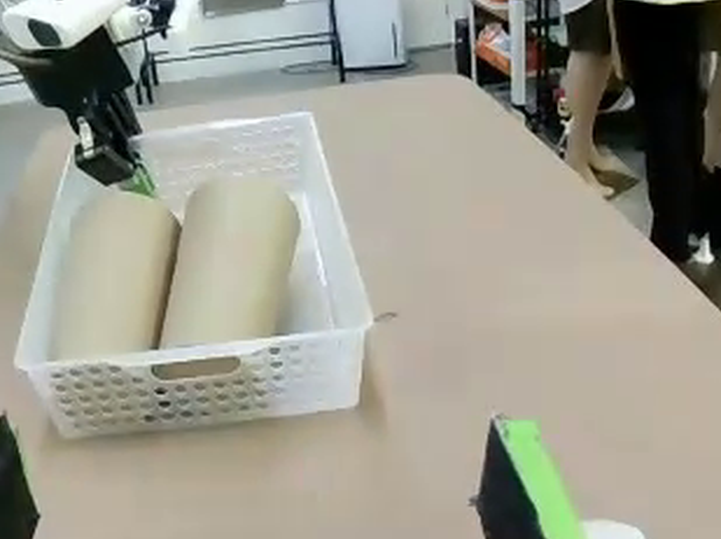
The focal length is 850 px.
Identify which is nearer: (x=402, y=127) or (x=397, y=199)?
(x=397, y=199)

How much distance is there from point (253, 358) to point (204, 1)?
3777 millimetres

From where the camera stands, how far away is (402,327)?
61.3cm

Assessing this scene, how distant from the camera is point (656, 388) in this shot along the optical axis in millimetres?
528

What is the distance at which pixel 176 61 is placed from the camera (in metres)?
4.037

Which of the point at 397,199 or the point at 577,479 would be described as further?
the point at 397,199

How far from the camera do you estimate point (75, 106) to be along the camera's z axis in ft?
2.001

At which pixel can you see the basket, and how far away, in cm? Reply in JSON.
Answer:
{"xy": [199, 390], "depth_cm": 49.6}

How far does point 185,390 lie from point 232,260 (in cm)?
9.3

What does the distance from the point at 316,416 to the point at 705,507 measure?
0.805 ft

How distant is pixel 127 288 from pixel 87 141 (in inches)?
6.33

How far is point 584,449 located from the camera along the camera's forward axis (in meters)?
0.485

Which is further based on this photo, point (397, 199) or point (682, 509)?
point (397, 199)

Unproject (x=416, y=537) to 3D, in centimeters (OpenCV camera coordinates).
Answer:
(3.2, 14.3, 43.7)

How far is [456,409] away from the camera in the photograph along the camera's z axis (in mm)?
530

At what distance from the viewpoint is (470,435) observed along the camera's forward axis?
0.506m

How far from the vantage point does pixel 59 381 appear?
0.474 metres

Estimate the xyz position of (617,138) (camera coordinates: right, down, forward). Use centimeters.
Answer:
(97.5, -47.1, 306.3)
